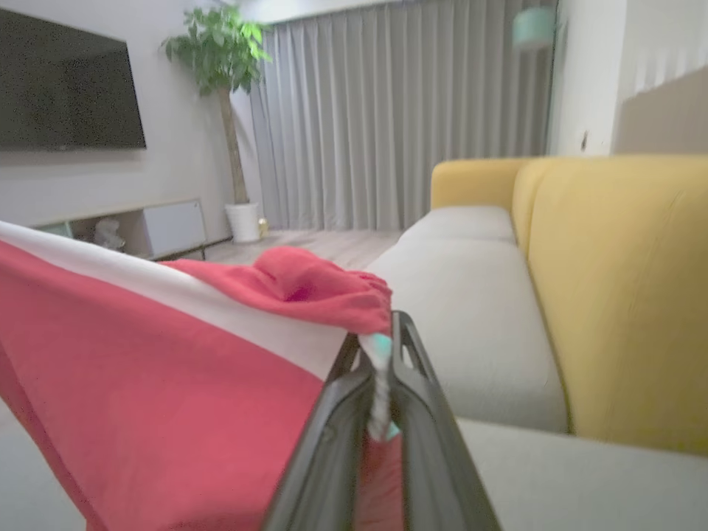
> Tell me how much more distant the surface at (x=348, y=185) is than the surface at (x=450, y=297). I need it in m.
approx. 3.18 m
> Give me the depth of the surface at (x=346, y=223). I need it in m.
approx. 4.18 m
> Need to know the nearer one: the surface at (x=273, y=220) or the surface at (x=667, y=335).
the surface at (x=667, y=335)
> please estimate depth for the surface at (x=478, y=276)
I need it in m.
approx. 1.03 m
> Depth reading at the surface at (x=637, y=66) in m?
approx. 1.38 m
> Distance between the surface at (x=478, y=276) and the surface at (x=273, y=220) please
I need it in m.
approx. 3.74 m
